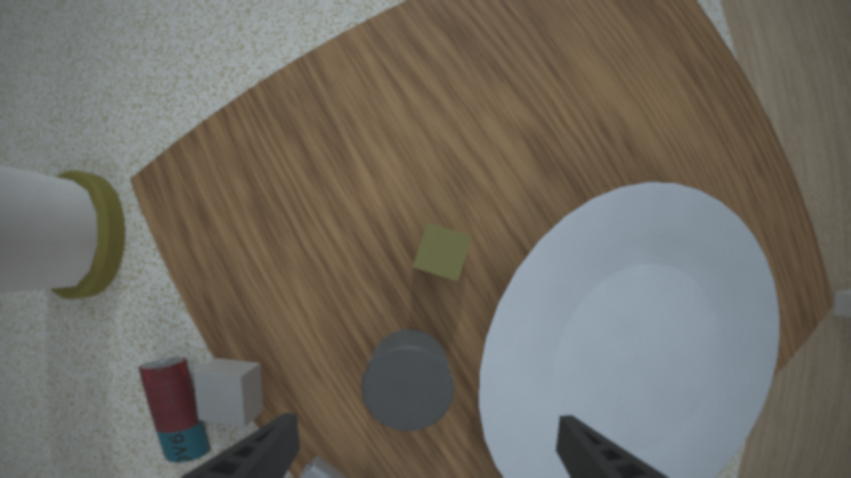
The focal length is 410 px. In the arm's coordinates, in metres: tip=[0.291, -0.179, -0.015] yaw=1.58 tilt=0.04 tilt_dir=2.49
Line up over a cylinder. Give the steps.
Cylinder: pixel (407, 381)
Spot straight below the gripper: (424, 378)
Offset right in the image ~ -0.008 m
Offset up in the image ~ -0.002 m
Image right, in the arm's axes = (cos(yaw), sin(yaw)) = (cos(1.58), sin(1.58)) = (-0.009, 1.000)
Image up, in the arm's axes = (-sin(yaw), cos(yaw)) = (-1.000, -0.009)
Move = offset right * image right + offset up * image up = -0.008 * (-0.009, 1.000) + (-0.002) * (-1.000, -0.009) = (0.002, -0.008) m
New position = tip + move = (0.291, -0.179) + (0.002, -0.008) = (0.293, -0.187) m
Length of the move = sqrt(0.002**2 + (-0.008)**2) = 0.008 m
Already lined up (within 0.02 m)? 0.008 < 0.02, so yes
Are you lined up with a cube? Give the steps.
Cube: pixel (442, 251)
Spot straight below the gripper: (424, 378)
Offset right in the image ~ 0.009 m
Offset up in the image ~ 0.059 m
Image right, in the arm's axes = (cos(yaw), sin(yaw)) = (cos(1.58), sin(1.58)) = (-0.009, 1.000)
Image up, in the arm's axes = (-sin(yaw), cos(yaw)) = (-1.000, -0.009)
Move = offset right * image right + offset up * image up = 0.009 * (-0.009, 1.000) + 0.059 * (-1.000, -0.009) = (-0.059, 0.008) m
New position = tip + move = (0.291, -0.179) + (-0.059, 0.008) = (0.232, -0.171) m
Length of the move = sqrt((-0.059)**2 + 0.008**2) = 0.060 m
Lined up (within 0.02 m)? 0.060 >= 0.02, so no
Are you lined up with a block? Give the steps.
Block: pixel (229, 392)
Spot straight below the gripper: (424, 378)
Offset right in the image ~ -0.106 m
Offset up in the image ~ -0.018 m
Image right, in the arm's axes = (cos(yaw), sin(yaw)) = (cos(1.58), sin(1.58)) = (-0.009, 1.000)
Image up, in the arm's axes = (-sin(yaw), cos(yaw)) = (-1.000, -0.009)
Move = offset right * image right + offset up * image up = -0.106 * (-0.009, 1.000) + (-0.018) * (-1.000, -0.009) = (0.019, -0.106) m
New position = tip + move = (0.291, -0.179) + (0.019, -0.106) = (0.310, -0.285) m
Length of the move = sqrt(0.019**2 + (-0.106)**2) = 0.108 m
Lined up (within 0.02 m)? 0.108 >= 0.02, so no
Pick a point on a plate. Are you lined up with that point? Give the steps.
Plate: pixel (633, 335)
Spot straight below the gripper: (424, 378)
Offset right in the image ~ 0.128 m
Offset up in the image ~ 0.008 m
Image right, in the arm's axes = (cos(yaw), sin(yaw)) = (cos(1.58), sin(1.58)) = (-0.009, 1.000)
Image up, in the arm's axes = (-sin(yaw), cos(yaw)) = (-1.000, -0.009)
Move = offset right * image right + offset up * image up = 0.128 * (-0.009, 1.000) + 0.008 * (-1.000, -0.009) = (-0.009, 0.128) m
New position = tip + move = (0.291, -0.179) + (-0.009, 0.128) = (0.282, -0.051) m
Length of the move = sqrt((-0.009)**2 + 0.128**2) = 0.128 m
Lined up (within 0.02 m)? 0.128 >= 0.02, so no
